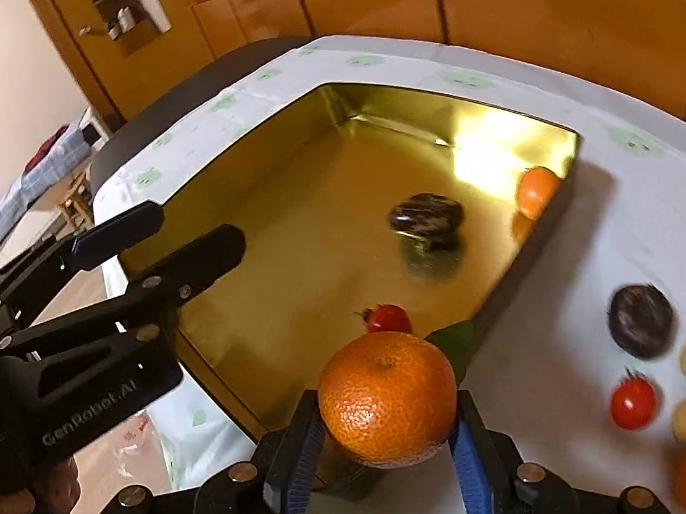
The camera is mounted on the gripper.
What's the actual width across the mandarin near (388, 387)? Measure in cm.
Just about 3.8 centimetres.

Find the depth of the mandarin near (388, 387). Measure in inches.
About 3.8 inches from the camera.

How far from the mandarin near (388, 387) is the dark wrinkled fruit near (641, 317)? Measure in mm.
My estimate is 171 millimetres.

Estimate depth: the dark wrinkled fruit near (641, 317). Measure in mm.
183 millimetres from the camera.

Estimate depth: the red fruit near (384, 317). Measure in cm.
Approximately 20.8 centimetres.

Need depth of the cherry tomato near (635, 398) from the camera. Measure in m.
The depth is 0.162 metres.

